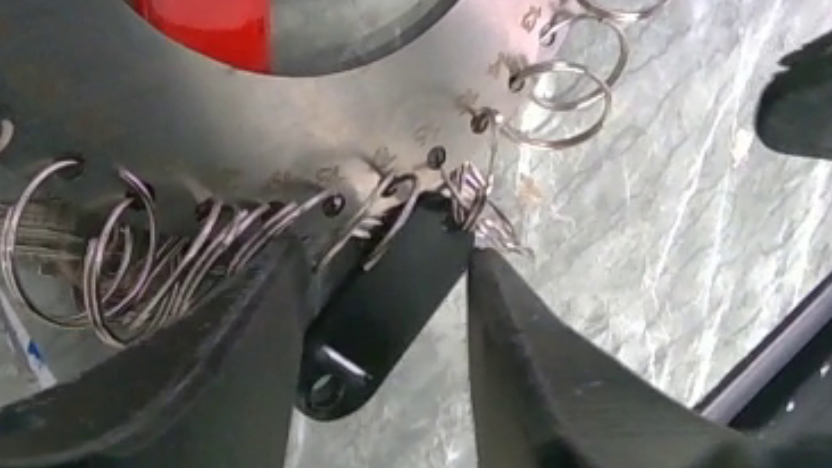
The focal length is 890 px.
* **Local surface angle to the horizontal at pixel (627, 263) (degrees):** 0
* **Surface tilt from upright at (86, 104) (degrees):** 86
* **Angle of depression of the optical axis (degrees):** 47
